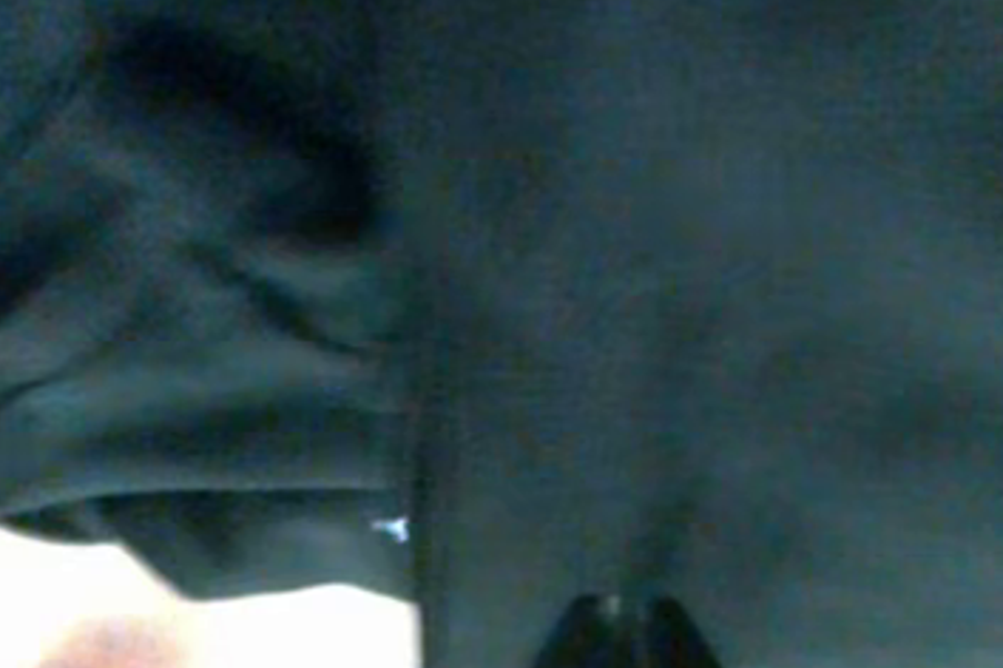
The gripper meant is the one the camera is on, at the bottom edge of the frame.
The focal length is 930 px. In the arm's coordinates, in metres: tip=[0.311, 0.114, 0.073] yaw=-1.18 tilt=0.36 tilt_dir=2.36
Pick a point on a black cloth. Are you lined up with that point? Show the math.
Black cloth: at (816, 203)
Spot straight below the gripper: (771, 287)
Offset right in the image ≈ 0.006 m
Offset up in the image ≈ 0.017 m
Image right, in the arm's axes = (cos(yaw), sin(yaw)) = (cos(-1.18), sin(-1.18)) = (0.381, -0.925)
Image up, in the arm's axes = (-sin(yaw), cos(yaw)) = (0.925, 0.381)
Move = offset right × image right + offset up × image up = 0.006 × (0.381, -0.925) + 0.017 × (0.925, 0.381) = (0.018, 0.001) m
New position = tip + move = (0.311, 0.114) + (0.018, 0.001) = (0.329, 0.115) m
Length of the move = √(0.018² + 0.001²) = 0.018 m
Lined up (within 0.02 m)? 0.018 < 0.02, so yes
